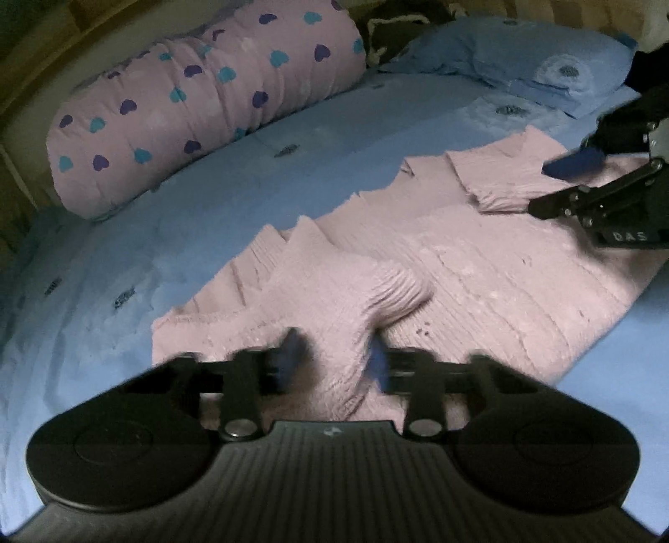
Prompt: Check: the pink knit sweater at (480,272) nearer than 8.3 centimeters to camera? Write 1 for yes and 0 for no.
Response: 0

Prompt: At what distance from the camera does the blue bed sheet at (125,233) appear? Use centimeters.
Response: Roughly 50.9 centimeters.

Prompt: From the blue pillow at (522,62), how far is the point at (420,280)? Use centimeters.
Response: Roughly 58.4 centimeters.

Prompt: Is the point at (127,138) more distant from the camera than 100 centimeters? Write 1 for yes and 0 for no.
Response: 0

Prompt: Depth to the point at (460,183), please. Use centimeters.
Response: Roughly 26.6 centimeters.

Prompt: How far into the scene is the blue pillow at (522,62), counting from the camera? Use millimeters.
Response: Roughly 435 millimeters.

